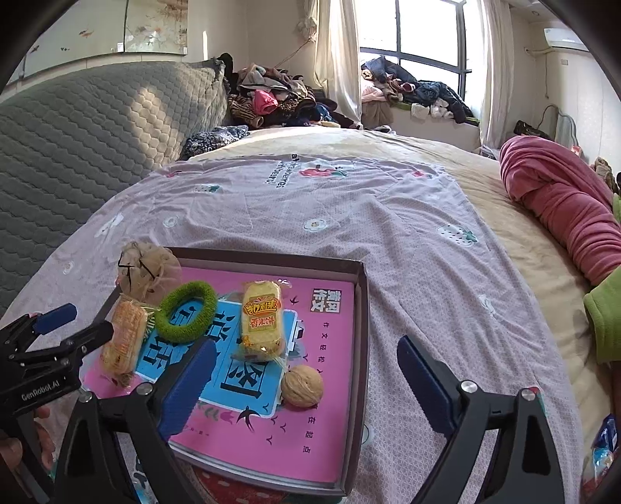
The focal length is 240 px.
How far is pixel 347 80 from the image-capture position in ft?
5.485

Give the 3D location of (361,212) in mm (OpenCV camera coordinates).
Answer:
(87, -95, 372)

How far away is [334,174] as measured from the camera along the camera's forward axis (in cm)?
53.6

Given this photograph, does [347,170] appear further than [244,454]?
Yes

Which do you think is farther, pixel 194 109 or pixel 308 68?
pixel 308 68

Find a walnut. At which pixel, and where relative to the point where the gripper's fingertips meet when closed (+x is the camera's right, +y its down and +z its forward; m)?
(302, 386), offset (-0.005, 0.049, 0.032)

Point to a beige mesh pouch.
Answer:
(150, 271)

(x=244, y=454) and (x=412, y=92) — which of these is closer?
(x=244, y=454)

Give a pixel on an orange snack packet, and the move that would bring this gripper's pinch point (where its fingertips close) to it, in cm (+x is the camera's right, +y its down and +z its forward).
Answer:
[123,341], offset (-18.5, 3.3, 4.8)

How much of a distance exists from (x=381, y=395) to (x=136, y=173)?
3.296 ft

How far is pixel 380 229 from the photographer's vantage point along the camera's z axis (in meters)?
0.343

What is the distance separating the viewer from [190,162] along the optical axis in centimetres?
66.3

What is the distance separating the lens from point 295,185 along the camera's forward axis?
473 millimetres

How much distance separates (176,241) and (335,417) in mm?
344

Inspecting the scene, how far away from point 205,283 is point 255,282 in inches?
2.41

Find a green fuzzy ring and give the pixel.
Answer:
(186,311)

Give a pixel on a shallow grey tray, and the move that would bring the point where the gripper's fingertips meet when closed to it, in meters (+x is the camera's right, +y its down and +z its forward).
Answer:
(358, 310), offset (0.051, 0.004, 0.110)

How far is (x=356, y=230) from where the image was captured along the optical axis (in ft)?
1.119

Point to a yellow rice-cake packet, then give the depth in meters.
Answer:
(260, 318), 0.210 meters

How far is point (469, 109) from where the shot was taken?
179.7cm

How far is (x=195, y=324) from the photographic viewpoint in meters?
0.214

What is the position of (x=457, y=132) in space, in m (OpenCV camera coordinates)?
(1.616, -1.510, 1.889)

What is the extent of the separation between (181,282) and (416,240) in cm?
32.8
